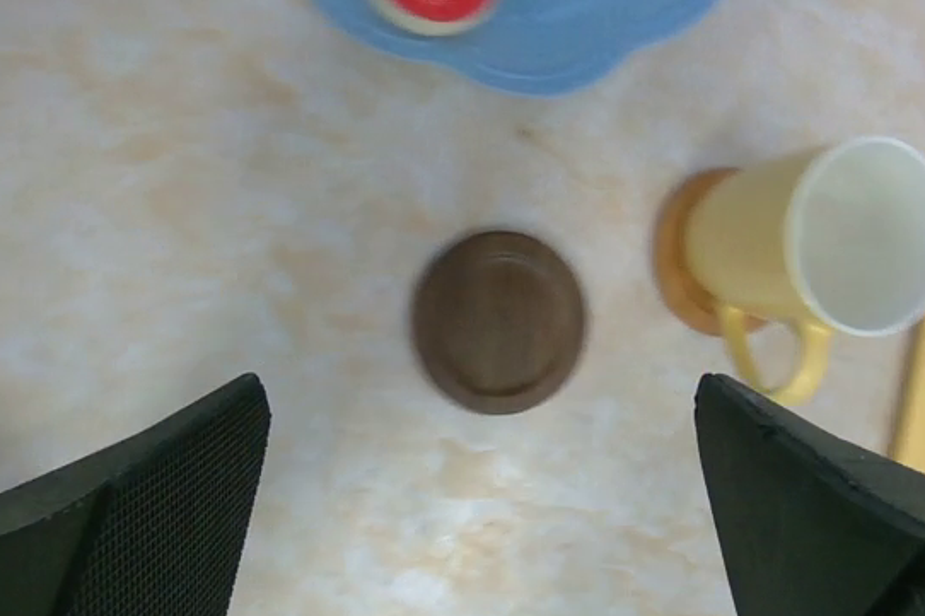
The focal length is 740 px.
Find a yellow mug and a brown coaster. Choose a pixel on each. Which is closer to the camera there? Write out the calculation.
Yellow mug: at (818, 275), depth ≈ 30.8 cm
Brown coaster: at (497, 321), depth ≈ 36.2 cm
Comparison: 30.8 < 36.2
Closer to the camera: yellow mug
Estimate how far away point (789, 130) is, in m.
0.405
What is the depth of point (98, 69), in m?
0.316
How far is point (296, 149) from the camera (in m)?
0.339
